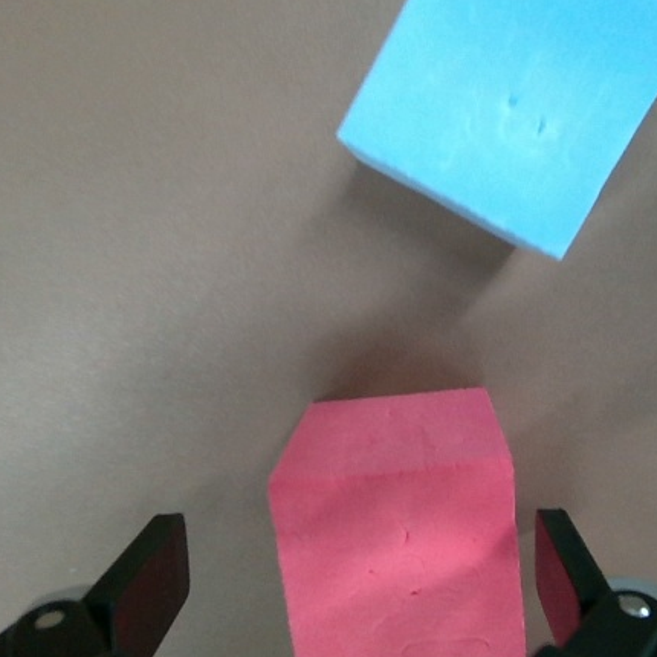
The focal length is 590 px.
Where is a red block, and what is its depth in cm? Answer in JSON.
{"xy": [391, 494], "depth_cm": 14.6}
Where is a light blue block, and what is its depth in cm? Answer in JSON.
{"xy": [527, 55], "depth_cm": 13.0}
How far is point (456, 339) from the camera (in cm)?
20.0
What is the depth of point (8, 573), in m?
0.220
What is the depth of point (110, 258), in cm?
19.9
